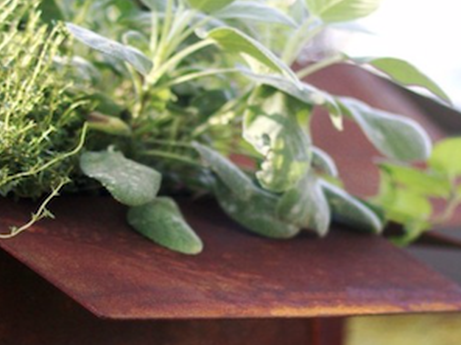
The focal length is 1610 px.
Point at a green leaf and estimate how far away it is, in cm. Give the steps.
Location: (279, 139)
Opposite edges: (273, 89), (285, 190)
Size in the image = sqrt((285 - 273)^2 + (190 - 89)^2) = 102 px
Physical size ≈ 5.8 cm
Depth = focal length * physical size / size in the image = 1610 * 5.8 / 102 = 91.5 cm
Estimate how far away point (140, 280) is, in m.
0.834
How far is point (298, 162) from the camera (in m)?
0.908
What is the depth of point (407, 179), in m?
1.077
